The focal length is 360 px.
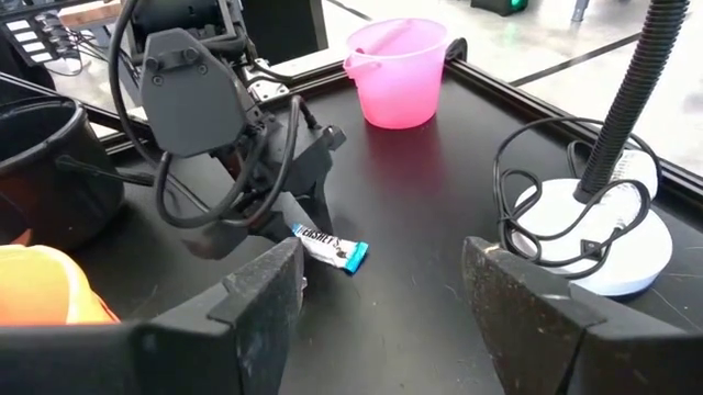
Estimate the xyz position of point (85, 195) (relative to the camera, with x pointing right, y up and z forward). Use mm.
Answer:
(-292, -1, 391)

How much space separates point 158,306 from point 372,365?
218mm

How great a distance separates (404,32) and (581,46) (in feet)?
8.528

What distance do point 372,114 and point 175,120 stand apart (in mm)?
339

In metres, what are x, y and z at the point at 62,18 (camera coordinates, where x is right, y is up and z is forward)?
(-1.148, 0.707, 1.414)

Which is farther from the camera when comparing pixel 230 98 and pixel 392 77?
pixel 392 77

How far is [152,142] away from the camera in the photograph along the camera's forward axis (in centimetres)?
56.2

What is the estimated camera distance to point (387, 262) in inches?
13.91

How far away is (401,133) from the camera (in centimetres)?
51.6

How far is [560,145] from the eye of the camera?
1.476 ft

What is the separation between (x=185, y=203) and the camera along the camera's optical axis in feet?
1.505

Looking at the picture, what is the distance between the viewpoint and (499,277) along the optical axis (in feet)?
0.274

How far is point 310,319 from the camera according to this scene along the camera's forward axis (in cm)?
31.8

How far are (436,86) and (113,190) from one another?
1.446ft

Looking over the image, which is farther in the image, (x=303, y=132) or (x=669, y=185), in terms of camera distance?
(x=669, y=185)

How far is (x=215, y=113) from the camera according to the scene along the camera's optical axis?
0.228m

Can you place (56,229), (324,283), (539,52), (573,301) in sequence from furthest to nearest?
(539,52) > (56,229) > (324,283) > (573,301)

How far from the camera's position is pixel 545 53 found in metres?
2.479

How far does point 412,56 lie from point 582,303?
0.420 m

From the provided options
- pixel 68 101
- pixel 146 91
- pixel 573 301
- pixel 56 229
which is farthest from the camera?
pixel 68 101

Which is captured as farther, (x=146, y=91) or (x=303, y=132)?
(x=303, y=132)

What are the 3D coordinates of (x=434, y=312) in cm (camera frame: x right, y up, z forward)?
(7.4, -10.2, 30.9)

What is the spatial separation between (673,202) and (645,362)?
428mm
